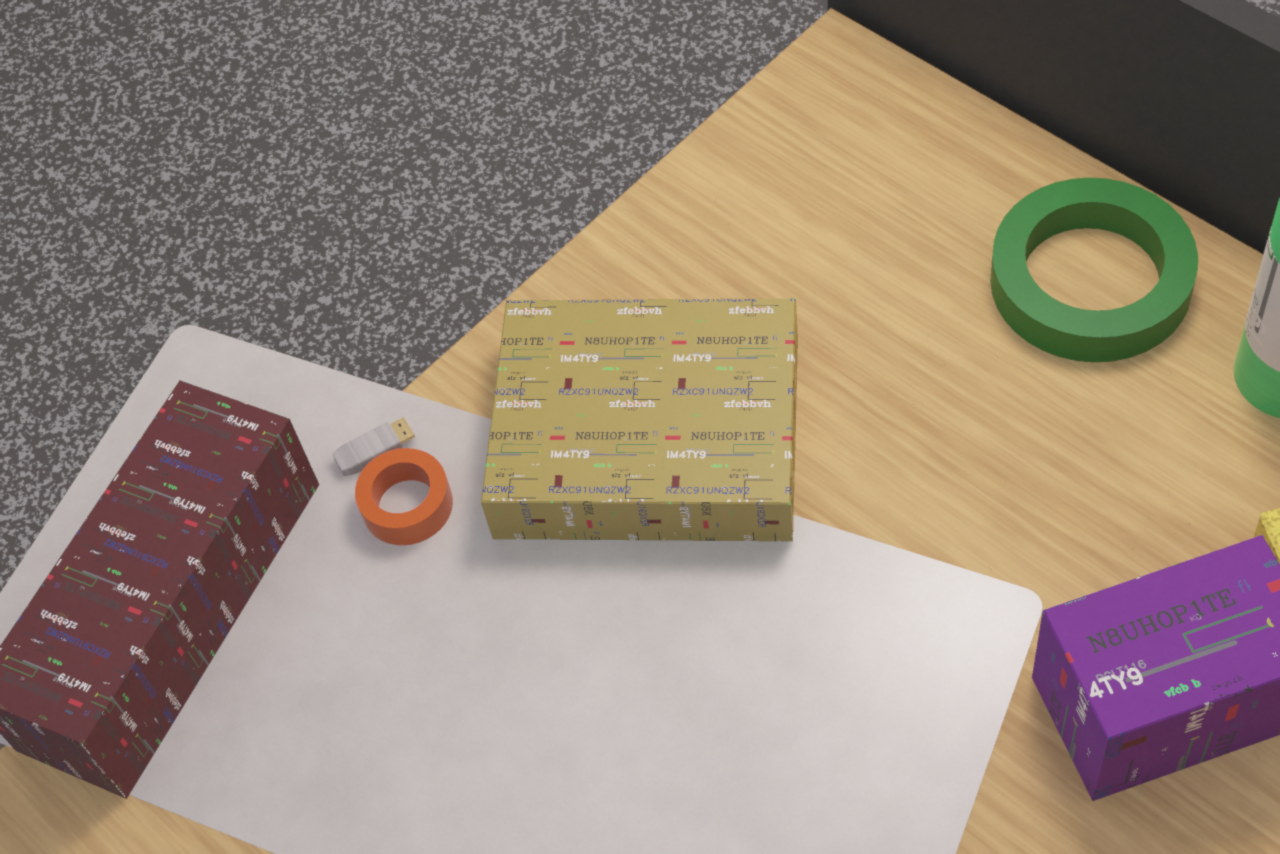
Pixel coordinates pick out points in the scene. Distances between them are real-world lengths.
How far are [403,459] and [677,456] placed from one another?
15.4 centimetres

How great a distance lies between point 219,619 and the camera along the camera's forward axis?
1.016 m

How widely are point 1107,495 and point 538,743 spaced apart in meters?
0.325

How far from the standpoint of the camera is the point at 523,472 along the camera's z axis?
102.0cm

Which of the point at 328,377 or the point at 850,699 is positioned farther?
the point at 328,377

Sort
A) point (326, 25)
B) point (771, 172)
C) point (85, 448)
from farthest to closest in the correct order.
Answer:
point (326, 25)
point (85, 448)
point (771, 172)

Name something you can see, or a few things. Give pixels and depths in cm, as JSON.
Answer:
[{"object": "box", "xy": [644, 421], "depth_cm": 103.0}]

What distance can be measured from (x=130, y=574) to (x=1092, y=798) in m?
0.486

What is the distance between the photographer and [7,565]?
1.896 m

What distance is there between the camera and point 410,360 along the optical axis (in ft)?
6.507

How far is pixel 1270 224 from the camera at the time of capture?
109.2 centimetres

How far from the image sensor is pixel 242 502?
39.37 inches

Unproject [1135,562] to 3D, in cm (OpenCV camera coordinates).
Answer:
(25.5, 7.0, 100.2)

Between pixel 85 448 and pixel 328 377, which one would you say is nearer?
pixel 328 377

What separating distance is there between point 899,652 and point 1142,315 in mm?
235

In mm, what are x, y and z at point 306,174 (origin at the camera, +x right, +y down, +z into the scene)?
(-366, -277, 2135)

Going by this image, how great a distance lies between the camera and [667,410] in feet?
3.387

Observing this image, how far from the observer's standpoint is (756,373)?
1.040 m
